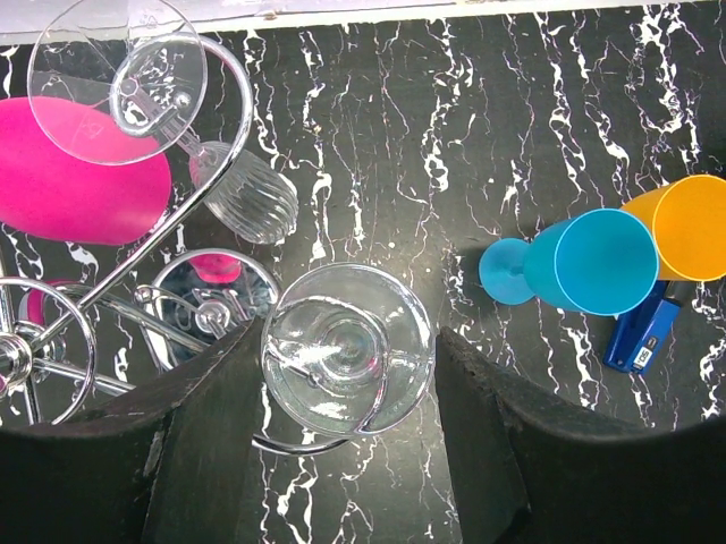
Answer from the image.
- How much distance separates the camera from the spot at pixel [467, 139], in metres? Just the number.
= 0.502
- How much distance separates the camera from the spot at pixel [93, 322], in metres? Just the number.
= 0.457
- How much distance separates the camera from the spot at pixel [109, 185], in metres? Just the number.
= 0.241
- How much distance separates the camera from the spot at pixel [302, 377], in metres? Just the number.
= 0.154
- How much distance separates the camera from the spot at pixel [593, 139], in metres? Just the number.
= 0.514
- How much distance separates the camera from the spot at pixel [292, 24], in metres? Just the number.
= 0.492
